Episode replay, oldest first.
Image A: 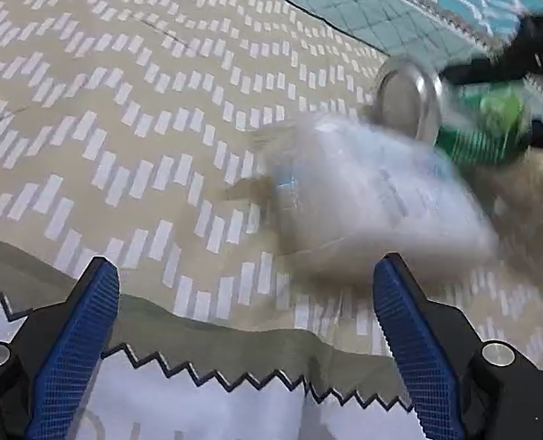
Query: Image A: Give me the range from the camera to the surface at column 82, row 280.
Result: Its depth is about 10.4 centimeters.
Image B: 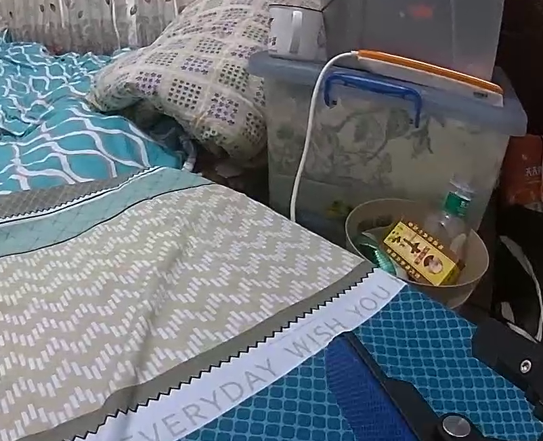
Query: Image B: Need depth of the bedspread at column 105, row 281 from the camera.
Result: Close to 41.4 centimeters.
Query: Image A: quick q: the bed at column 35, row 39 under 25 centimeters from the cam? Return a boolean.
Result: true
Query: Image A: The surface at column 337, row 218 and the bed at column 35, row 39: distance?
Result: I get 16.1 centimeters.
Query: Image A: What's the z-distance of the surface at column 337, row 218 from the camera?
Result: Estimated at 15.4 centimeters.
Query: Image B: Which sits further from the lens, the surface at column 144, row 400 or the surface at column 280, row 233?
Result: The surface at column 280, row 233 is the more distant one.
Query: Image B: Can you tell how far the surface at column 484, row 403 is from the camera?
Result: I'd say 30.4 centimeters.
